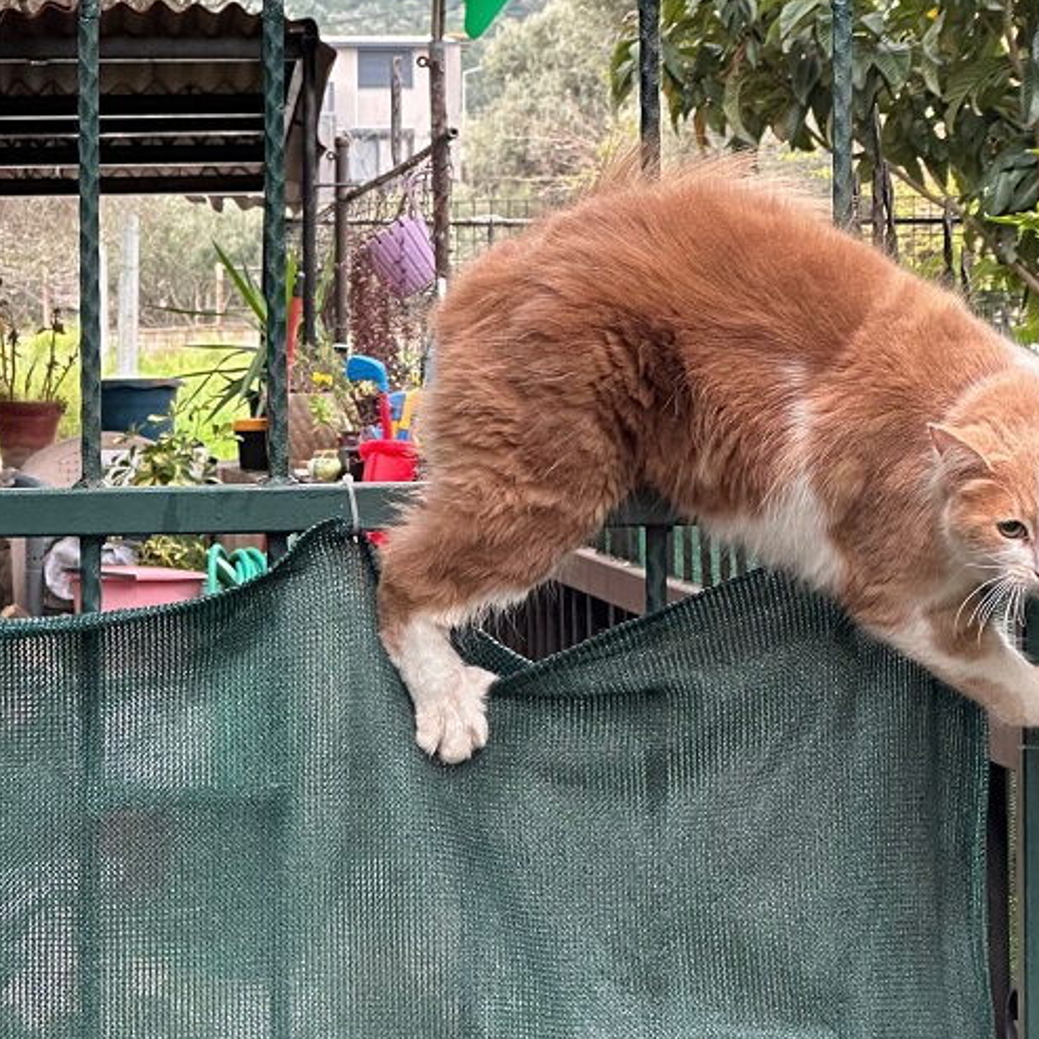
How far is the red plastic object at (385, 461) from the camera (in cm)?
325.8
